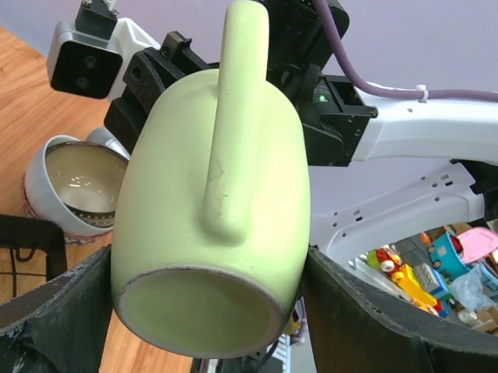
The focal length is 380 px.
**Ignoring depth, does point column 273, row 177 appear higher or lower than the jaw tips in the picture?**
higher

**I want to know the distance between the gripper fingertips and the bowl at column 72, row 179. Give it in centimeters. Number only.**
33.4

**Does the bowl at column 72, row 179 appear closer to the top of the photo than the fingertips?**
yes

